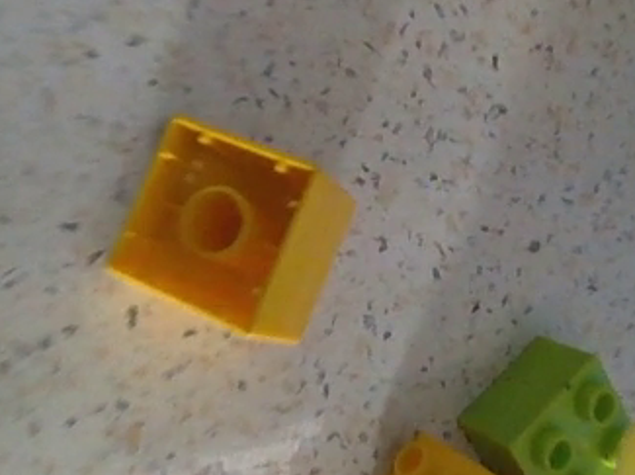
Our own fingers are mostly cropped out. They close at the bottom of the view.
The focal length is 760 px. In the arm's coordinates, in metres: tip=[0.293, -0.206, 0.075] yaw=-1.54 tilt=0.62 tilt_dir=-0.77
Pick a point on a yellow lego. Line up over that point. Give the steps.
Yellow lego: pixel (237, 227)
Where the gripper would land: (133, 336)
Gap right in the picture ≈ 0.013 m
Gap up in the picture ≈ 0.024 m
Picture right, in the arm's axes = (cos(yaw), sin(yaw)) = (cos(-1.54), sin(-1.54)) = (0.031, -1.000)
Picture up, in the arm's axes = (-sin(yaw), cos(yaw)) = (1.000, 0.031)
Move = gap right × picture right + gap up × picture up = 0.013 × (0.031, -1.000) + 0.024 × (1.000, 0.031) = (0.024, -0.012) m
Goal = tip + move = (0.293, -0.206) + (0.024, -0.012) = (0.317, -0.218) m
Distance to move = √(0.024² + (-0.012)²) = 0.027 m
Lined up before the move (within 0.02 m)? 0.027 ≥ 0.02, so no
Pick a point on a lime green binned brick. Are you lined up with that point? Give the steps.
Lime green binned brick: pixel (550, 423)
Where the gripper would land: (133, 336)
Gap right in the picture ≈ 0.092 m
Gap up in the picture ≈ -0.026 m
Picture right, in the arm's axes = (cos(yaw), sin(yaw)) = (cos(-1.54), sin(-1.54)) = (0.031, -1.000)
Picture up, in the arm's axes = (-sin(yaw), cos(yaw)) = (1.000, 0.031)
Move = gap right × picture right + gap up × picture up = 0.092 × (0.031, -1.000) + (-0.026) × (1.000, 0.031) = (-0.023, -0.093) m
Goal = tip + move = (0.293, -0.206) + (-0.023, -0.093) = (0.270, -0.299) m
Distance to move = √((-0.023)² + (-0.093)²) = 0.096 m
Lined up (within 0.02 m)? 0.096 ≥ 0.02, so no
